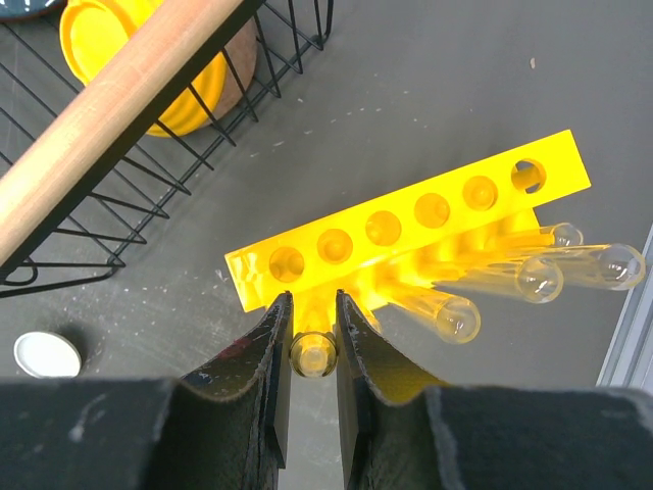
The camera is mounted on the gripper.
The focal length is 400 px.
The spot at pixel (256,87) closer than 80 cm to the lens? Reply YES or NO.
YES
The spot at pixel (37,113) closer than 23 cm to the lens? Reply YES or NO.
NO
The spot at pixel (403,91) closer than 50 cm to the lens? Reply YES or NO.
YES
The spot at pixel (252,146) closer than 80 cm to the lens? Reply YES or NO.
YES
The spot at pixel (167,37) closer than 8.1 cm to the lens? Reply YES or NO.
NO
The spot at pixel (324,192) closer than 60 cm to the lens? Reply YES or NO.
YES
